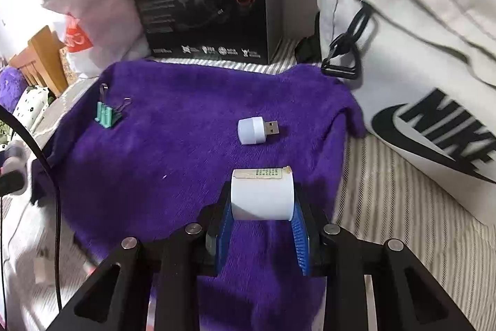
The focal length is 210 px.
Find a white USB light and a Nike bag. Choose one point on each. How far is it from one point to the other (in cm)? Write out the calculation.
White USB light: pixel (253, 131), depth ≈ 18.2 cm
Nike bag: pixel (431, 92), depth ≈ 11.3 cm
Difference in the image plane ≈ 12.8 cm
Depth difference = 18.2 - 11.3 = 6.9 cm
Distance = sqrt(difference in the image plane^2 + depth difference^2) = sqrt(12.8^2 + 6.9^2) = 14.5 cm
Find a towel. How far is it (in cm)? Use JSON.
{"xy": [175, 161], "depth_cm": 18.6}
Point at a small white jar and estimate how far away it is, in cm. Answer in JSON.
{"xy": [262, 194], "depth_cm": 10.3}
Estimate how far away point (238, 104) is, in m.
0.219
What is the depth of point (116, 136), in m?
0.210
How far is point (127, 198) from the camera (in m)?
0.162
